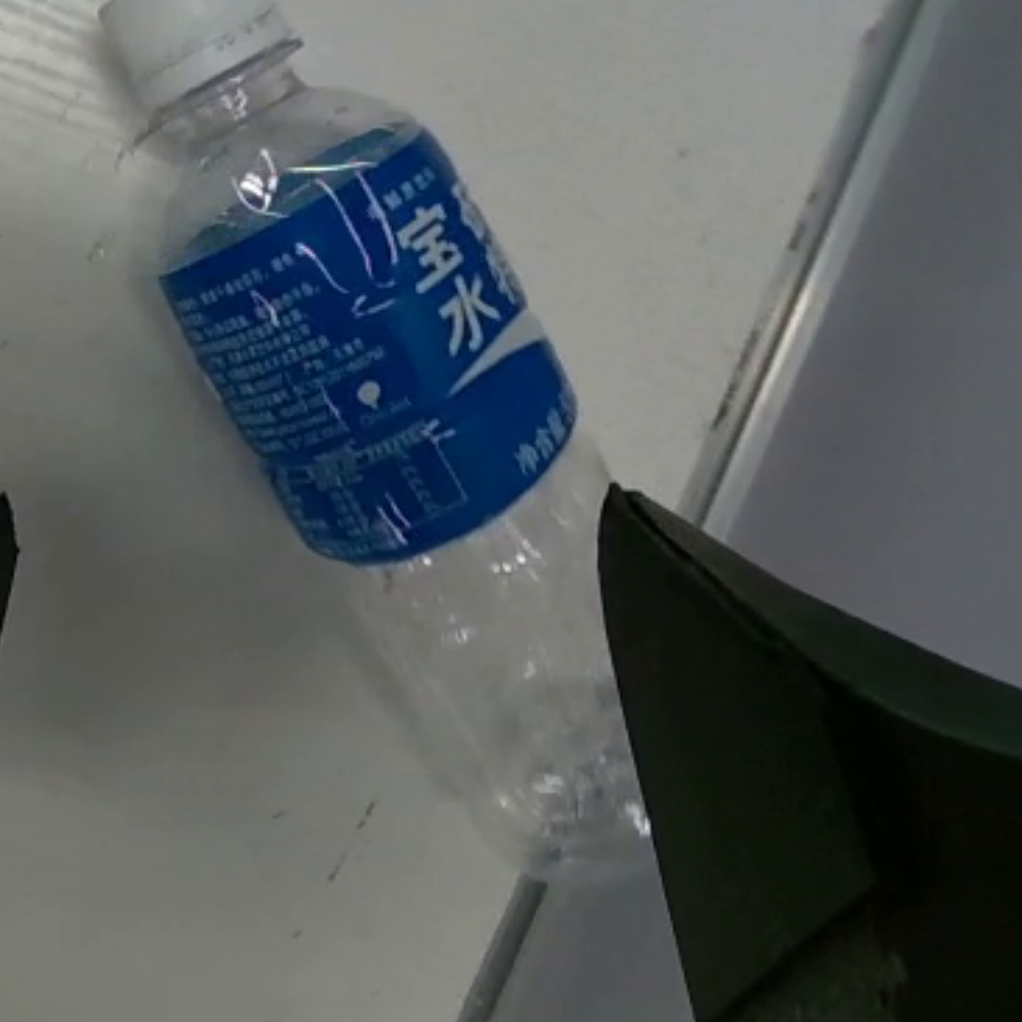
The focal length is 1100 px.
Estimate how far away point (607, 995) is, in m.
0.341
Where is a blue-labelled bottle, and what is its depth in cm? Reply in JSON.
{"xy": [369, 344], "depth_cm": 19.6}
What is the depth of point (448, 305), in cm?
19.9
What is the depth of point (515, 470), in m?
0.207
